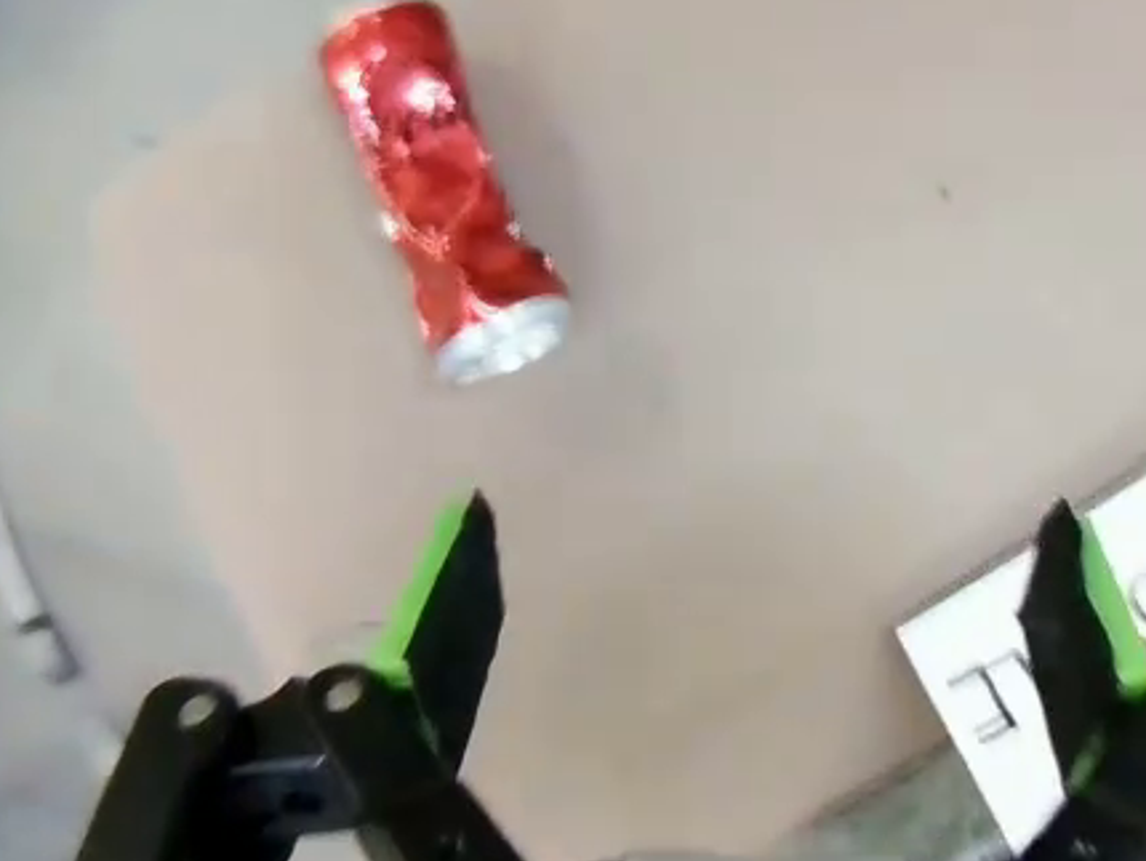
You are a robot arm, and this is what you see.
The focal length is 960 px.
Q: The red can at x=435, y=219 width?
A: about 4.2 cm
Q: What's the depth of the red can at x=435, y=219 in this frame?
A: about 30.5 cm
